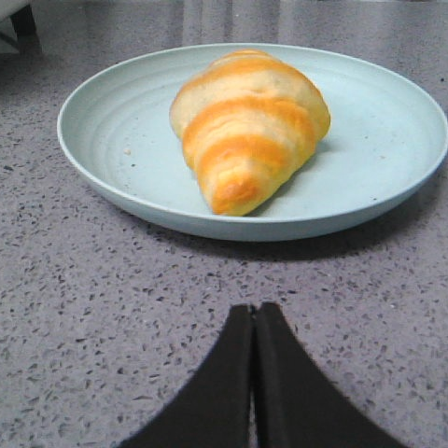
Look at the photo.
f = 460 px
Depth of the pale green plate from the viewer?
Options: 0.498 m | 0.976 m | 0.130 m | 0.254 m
0.254 m
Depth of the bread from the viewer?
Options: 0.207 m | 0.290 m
0.207 m
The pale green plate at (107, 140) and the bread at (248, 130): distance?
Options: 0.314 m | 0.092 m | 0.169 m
0.092 m
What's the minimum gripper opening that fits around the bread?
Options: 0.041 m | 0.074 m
0.074 m
